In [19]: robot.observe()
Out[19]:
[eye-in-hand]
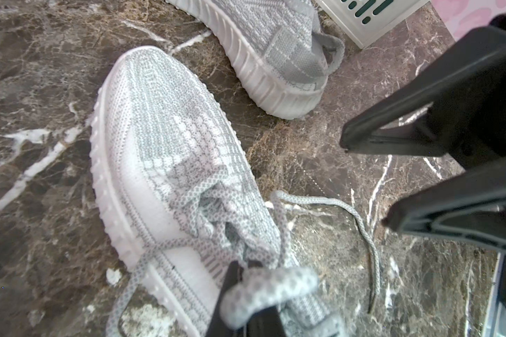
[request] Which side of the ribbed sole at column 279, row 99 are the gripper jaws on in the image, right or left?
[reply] left
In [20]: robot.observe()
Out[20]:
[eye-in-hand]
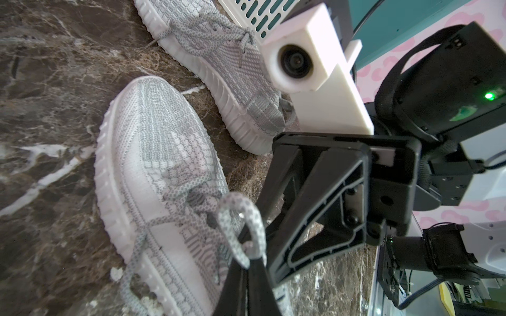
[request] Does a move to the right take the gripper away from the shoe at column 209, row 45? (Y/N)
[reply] Y.
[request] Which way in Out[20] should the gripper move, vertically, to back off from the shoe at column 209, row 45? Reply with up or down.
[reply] down
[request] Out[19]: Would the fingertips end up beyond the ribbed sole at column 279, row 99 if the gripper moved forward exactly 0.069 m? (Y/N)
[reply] N.
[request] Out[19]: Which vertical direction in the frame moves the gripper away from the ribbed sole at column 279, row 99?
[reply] down
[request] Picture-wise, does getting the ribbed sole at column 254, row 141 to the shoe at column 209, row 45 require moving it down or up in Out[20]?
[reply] up
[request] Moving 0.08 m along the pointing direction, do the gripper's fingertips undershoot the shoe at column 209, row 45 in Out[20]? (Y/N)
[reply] Y.
